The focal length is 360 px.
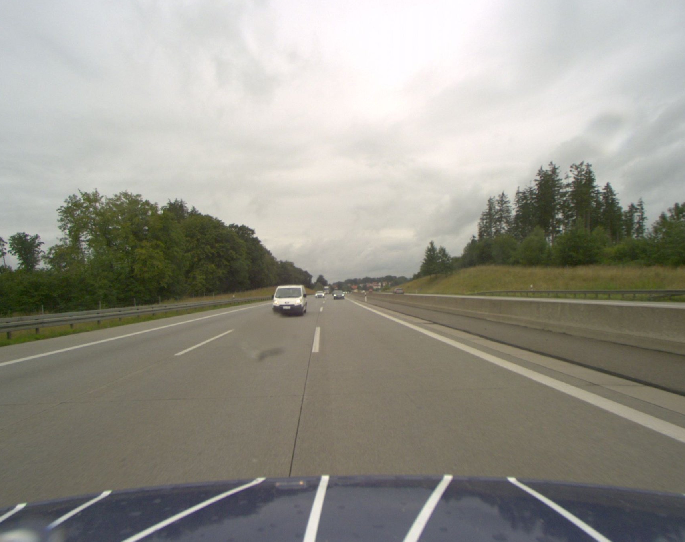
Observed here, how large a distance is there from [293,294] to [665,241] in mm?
45720

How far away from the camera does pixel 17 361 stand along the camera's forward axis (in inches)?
367

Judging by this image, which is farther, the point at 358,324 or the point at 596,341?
the point at 358,324

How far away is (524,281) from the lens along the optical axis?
174ft

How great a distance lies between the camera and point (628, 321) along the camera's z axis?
8.57 m

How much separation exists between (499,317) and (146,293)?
177 feet

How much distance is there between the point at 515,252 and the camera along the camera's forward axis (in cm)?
8130

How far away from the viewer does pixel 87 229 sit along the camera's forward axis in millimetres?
50231

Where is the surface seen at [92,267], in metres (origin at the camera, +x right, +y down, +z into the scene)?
(-32.65, -0.34, 45.80)

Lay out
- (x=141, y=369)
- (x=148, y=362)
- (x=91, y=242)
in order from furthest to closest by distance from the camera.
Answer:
(x=91, y=242)
(x=148, y=362)
(x=141, y=369)

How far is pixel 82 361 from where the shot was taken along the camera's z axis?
893 centimetres

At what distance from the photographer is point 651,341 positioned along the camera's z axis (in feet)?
25.9

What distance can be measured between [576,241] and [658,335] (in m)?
58.4

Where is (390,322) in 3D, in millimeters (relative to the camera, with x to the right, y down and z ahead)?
(2150, 2405, 16683)

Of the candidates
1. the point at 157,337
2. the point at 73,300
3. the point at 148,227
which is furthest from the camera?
the point at 148,227

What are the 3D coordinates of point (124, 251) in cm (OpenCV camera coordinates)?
(-3210, -274, 5200)

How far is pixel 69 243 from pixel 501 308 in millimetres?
61875

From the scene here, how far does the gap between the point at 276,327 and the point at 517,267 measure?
196 ft

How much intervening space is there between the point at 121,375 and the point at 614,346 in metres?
11.2

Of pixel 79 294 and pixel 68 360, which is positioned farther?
pixel 79 294

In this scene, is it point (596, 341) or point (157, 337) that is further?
point (157, 337)

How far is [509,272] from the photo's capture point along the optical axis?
2518 inches

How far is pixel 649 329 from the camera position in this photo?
26.3ft
